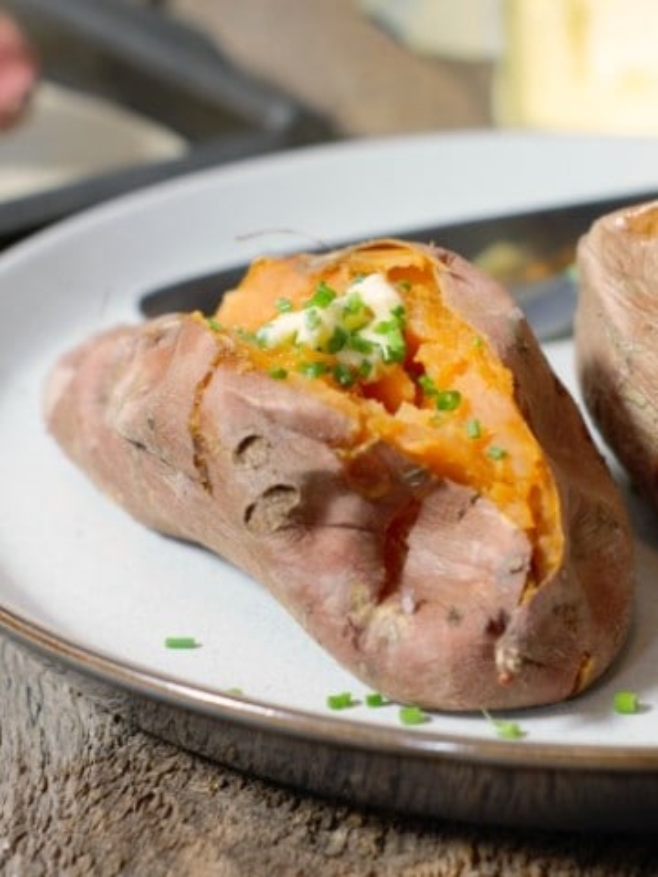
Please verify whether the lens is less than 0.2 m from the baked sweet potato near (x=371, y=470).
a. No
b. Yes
a
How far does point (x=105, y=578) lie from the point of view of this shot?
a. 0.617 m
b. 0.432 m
a
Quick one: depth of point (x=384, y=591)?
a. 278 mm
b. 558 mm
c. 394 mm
b
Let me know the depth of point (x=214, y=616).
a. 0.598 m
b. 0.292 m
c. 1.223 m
a
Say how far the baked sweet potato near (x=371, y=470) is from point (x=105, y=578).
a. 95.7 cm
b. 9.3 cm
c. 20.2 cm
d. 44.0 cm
b
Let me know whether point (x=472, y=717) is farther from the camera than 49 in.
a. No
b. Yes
a
